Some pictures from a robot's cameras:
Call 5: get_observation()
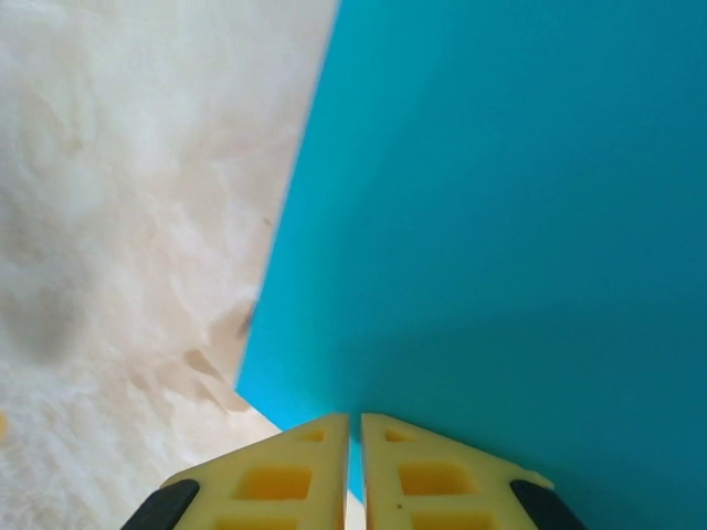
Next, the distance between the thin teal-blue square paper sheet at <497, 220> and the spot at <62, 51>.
My estimate is 11.6 cm.
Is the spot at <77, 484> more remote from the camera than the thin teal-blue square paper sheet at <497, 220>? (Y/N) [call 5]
Y
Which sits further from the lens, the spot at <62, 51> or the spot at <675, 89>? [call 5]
The spot at <62, 51> is the farther one.
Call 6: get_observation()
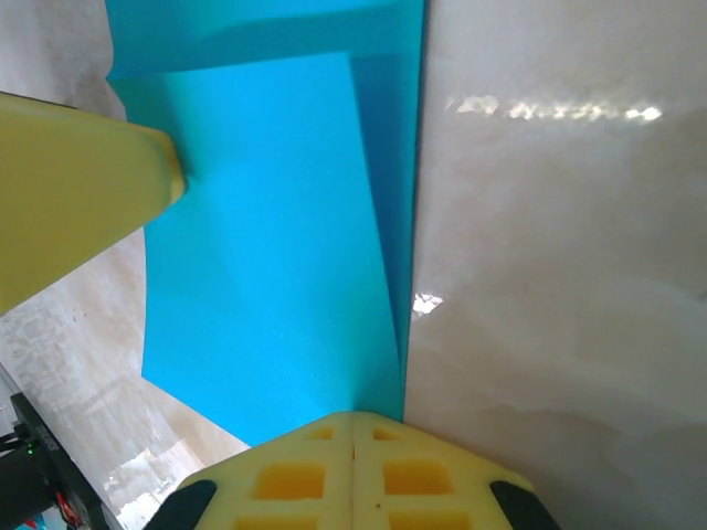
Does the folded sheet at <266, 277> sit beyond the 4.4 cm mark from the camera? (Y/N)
Y
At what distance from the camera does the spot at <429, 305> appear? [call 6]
Close to 7.1 cm.
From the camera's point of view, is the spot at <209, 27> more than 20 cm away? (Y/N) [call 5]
N
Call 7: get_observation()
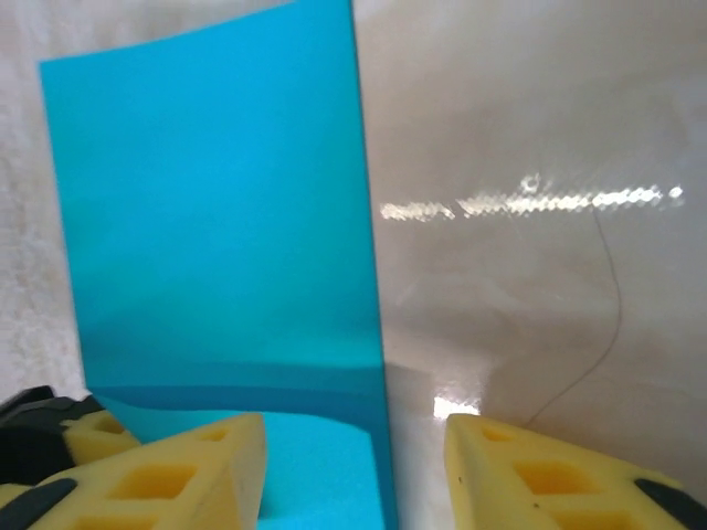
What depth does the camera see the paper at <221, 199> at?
Somewhere near 12.7 cm.
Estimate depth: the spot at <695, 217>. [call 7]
6.4 cm.
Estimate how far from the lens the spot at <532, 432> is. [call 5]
Roughly 7.1 cm.
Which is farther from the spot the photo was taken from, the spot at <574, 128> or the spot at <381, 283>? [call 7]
The spot at <381, 283>, I'd say.
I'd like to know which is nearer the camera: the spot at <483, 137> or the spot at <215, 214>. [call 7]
That's the spot at <483, 137>.
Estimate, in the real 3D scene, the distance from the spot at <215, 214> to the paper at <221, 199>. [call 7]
Around 0.5 cm.
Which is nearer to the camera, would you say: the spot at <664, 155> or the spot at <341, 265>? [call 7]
The spot at <664, 155> is closer.
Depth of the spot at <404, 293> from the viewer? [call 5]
That's 7.9 cm.
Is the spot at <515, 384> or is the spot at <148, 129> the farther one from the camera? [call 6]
The spot at <148, 129> lies farther out.
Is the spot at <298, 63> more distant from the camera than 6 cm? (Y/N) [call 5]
Y
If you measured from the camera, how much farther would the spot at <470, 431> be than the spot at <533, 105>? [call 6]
The spot at <470, 431> is 2.1 cm farther back.
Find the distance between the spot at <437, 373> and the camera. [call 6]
About 7.4 cm.
